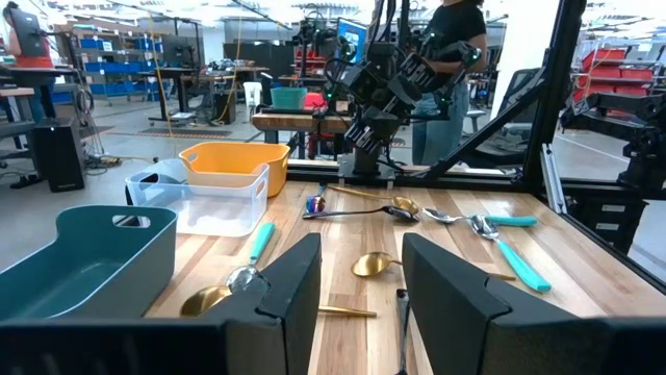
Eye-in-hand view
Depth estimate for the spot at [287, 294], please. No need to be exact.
65 mm.

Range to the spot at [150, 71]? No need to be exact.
5521 mm.

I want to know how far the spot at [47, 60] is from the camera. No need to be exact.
3481 mm.

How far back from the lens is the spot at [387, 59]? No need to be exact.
619 mm.

